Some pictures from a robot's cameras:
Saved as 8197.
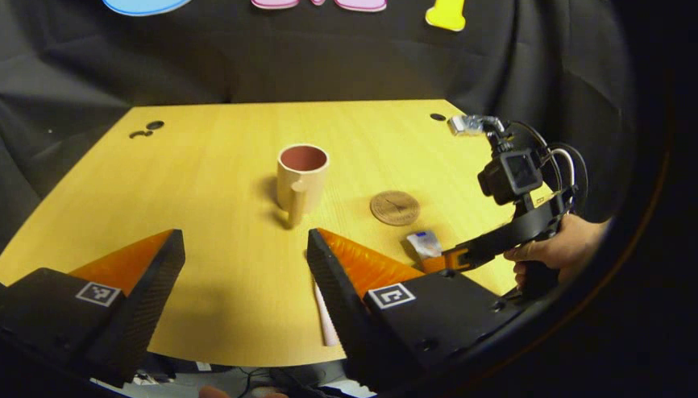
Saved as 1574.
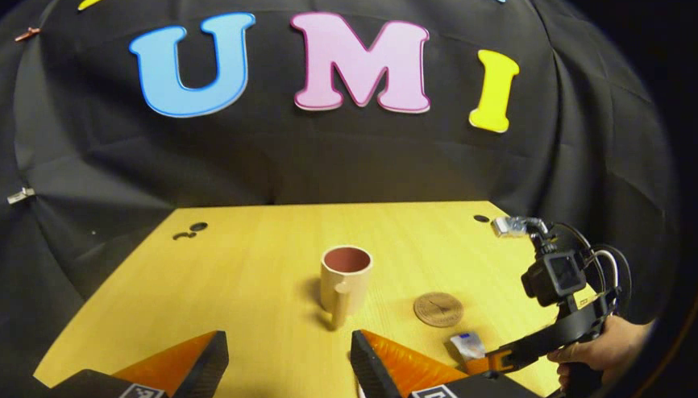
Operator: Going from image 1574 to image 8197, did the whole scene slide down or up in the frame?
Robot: Up
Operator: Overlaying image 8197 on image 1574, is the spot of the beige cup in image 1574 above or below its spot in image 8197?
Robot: Below
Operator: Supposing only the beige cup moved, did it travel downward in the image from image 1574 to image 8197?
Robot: No
